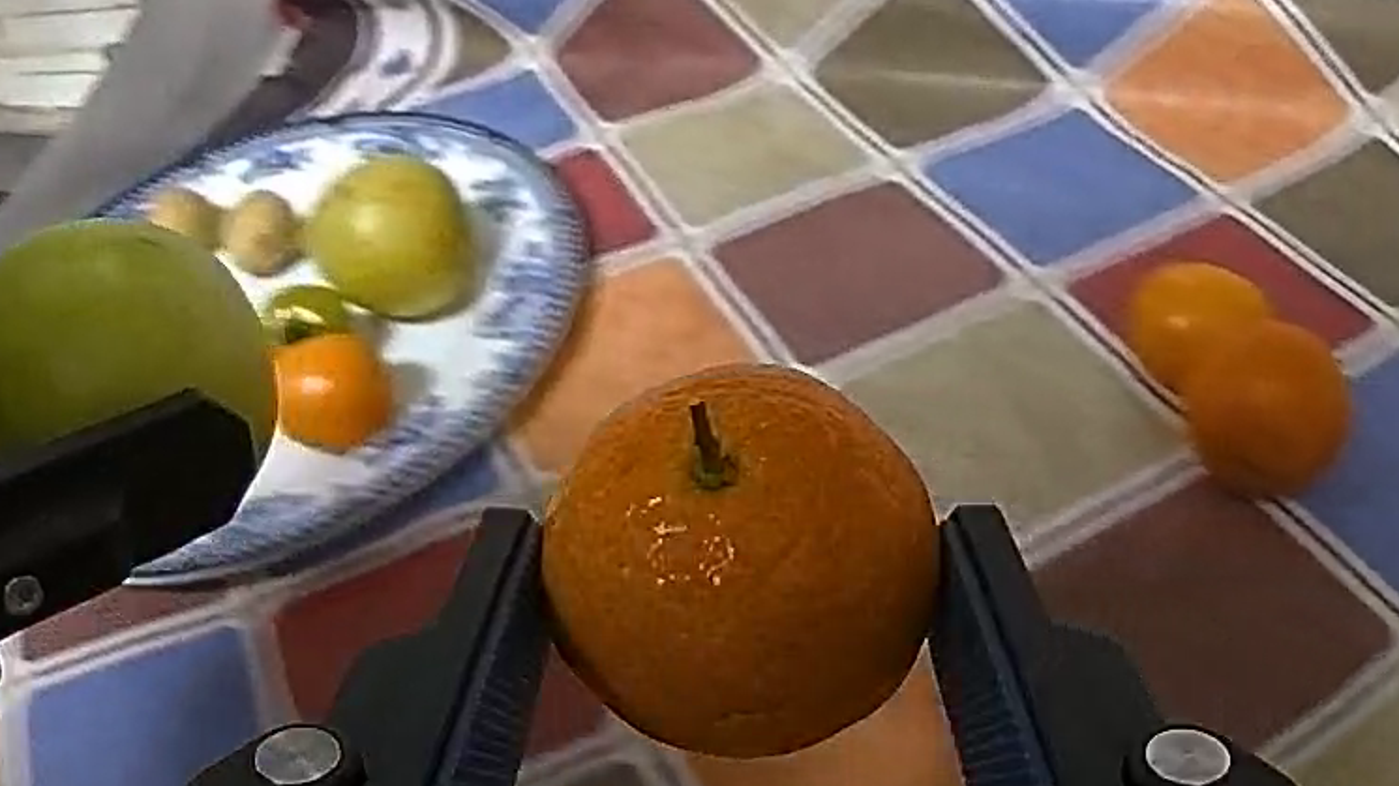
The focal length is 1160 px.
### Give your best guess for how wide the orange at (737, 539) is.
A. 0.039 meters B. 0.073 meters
A. 0.039 meters

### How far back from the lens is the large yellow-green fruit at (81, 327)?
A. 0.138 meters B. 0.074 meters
A. 0.138 meters

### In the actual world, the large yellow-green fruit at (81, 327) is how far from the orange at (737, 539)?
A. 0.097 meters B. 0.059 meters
A. 0.097 meters

